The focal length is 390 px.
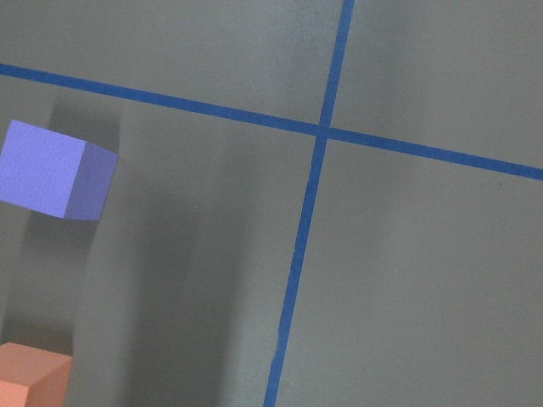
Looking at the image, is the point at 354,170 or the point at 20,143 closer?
the point at 20,143

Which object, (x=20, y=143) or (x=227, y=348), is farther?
(x=227, y=348)

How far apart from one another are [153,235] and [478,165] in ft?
0.97

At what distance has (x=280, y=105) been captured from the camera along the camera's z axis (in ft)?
1.16

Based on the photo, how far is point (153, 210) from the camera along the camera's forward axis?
1.148 feet

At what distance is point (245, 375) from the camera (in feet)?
1.12

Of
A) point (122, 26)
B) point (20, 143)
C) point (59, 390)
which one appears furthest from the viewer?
point (122, 26)

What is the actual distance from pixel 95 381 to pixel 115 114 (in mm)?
239

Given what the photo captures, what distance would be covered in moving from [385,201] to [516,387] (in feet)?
0.65

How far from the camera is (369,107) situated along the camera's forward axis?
0.35 m

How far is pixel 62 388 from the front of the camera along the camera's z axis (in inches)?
13.23

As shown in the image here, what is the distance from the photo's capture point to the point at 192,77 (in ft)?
1.17

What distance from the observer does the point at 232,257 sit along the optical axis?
348 mm

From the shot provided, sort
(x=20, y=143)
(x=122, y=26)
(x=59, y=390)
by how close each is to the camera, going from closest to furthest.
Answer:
(x=20, y=143), (x=59, y=390), (x=122, y=26)

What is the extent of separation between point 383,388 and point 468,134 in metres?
0.24

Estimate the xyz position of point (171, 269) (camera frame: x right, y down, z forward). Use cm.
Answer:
(-8.9, 6.0, 34.8)

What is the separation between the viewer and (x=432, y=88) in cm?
35.2

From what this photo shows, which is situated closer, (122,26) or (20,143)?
(20,143)

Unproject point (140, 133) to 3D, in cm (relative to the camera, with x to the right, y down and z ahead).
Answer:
(-11.8, -6.2, 35.3)

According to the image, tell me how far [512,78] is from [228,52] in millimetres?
258

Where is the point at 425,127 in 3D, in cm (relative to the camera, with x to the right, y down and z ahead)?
(13.8, -6.7, 35.1)

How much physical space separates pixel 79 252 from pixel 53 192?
7.9 cm

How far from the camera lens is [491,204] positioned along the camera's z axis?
1.139ft
